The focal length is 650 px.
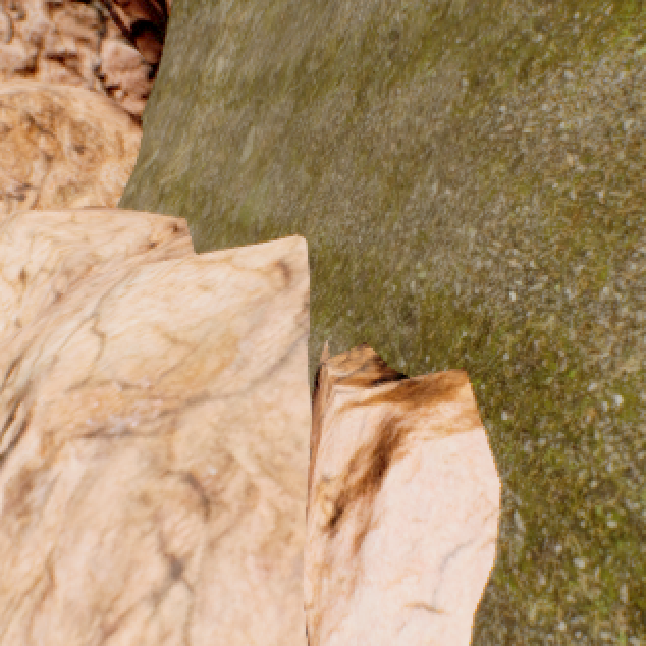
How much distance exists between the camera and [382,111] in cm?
811

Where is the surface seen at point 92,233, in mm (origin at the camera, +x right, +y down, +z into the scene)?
(-5695, -2243, 16321)

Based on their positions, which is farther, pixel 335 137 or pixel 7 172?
pixel 7 172

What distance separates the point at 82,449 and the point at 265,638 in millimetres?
3645

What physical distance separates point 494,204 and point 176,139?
16.5m

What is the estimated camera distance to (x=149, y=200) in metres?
20.5

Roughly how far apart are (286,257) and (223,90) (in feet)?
34.6

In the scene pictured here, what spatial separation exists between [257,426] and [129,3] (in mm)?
35267

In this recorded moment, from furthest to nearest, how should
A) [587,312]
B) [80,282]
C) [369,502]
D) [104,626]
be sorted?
[80,282]
[104,626]
[369,502]
[587,312]

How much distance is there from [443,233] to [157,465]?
4.23m

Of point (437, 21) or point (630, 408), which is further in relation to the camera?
point (437, 21)

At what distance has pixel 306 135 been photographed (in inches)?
420

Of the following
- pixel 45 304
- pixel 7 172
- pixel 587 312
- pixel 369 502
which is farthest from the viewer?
pixel 7 172

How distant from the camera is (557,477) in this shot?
12.9 feet

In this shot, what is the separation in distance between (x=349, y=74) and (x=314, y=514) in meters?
6.85

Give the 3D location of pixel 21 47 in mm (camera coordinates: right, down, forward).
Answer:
(-25338, -23232, 55196)

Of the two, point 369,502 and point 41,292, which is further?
point 41,292

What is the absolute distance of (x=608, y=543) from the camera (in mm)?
3542

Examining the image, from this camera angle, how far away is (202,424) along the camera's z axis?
779 cm

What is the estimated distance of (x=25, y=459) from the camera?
873 centimetres

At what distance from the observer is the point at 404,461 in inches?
193

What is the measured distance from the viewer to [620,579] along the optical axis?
11.3 feet

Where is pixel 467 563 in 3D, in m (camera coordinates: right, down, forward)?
(0.95, 1.57, 4.29)
